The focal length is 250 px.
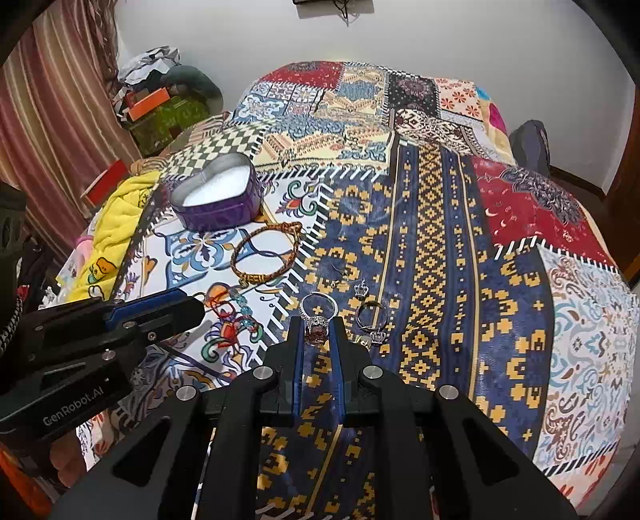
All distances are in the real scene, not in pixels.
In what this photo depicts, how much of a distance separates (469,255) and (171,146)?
127.6cm

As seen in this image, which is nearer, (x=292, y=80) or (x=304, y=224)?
(x=304, y=224)

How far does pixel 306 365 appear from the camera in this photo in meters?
0.146

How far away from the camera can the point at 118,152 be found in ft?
4.037

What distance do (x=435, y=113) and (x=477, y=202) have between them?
45.8cm

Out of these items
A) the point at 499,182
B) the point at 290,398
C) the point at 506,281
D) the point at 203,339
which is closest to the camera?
the point at 290,398

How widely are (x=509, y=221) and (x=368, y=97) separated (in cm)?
54.1

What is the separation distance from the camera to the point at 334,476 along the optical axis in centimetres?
9.1

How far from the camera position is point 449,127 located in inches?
17.92

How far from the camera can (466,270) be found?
0.152m

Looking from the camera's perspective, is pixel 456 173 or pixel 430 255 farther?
pixel 456 173

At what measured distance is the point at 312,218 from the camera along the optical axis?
0.228 metres

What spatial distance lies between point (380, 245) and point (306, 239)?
0.205ft

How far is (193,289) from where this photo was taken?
188mm

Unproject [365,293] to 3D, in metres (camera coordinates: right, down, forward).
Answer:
(0.038, 0.021, 0.172)

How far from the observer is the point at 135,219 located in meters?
0.428

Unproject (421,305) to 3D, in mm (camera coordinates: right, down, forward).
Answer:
(75, 28, 156)
